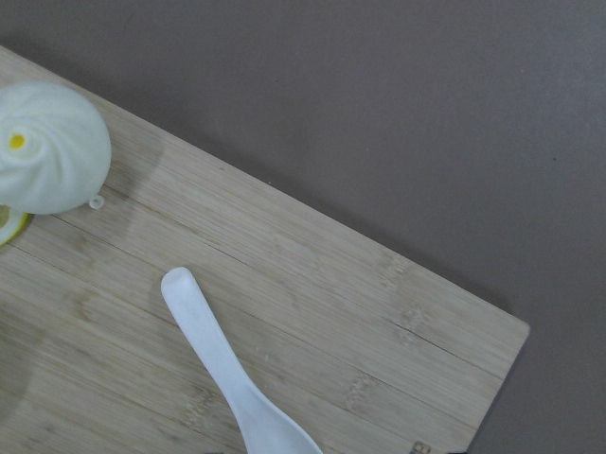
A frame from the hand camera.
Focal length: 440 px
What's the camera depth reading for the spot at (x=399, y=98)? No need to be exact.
24 centimeters.
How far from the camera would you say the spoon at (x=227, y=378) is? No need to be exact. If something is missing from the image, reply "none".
21 centimeters.
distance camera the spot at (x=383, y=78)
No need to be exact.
24 centimeters.
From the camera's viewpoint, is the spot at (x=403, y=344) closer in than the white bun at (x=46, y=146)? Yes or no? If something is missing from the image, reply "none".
No.
